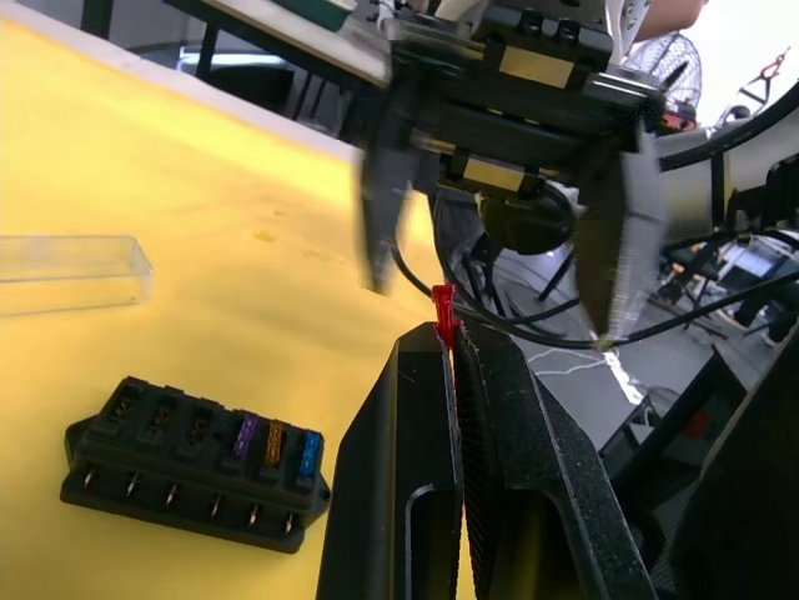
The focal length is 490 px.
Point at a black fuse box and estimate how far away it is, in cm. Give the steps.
Pixel: (194, 464)
Opposite edges: (183, 528), (212, 402)
Apparent span = √((212 − 183)² + (528 − 402)²) = 129 px
Real span ≈ 4.8 cm
Depth = focal length × real span ÷ apparent span = 490 × 4.8 ÷ 129 = 18.2 cm
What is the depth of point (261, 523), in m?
0.190
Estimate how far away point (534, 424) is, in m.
0.064
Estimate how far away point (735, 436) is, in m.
0.259
